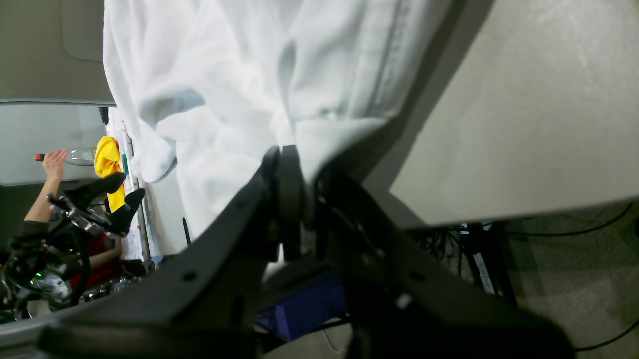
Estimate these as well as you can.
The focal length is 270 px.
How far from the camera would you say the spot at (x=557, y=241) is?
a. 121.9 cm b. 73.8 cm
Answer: b.
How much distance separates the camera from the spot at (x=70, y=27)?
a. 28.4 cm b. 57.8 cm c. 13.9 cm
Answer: b.
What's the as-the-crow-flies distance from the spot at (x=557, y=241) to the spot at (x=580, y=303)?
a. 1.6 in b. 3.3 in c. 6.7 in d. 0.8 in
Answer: c.
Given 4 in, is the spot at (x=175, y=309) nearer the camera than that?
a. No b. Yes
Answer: b.
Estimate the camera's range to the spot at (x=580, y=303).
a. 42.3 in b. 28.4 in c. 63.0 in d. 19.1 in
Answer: b.
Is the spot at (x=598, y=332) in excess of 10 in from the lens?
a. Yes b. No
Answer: a.
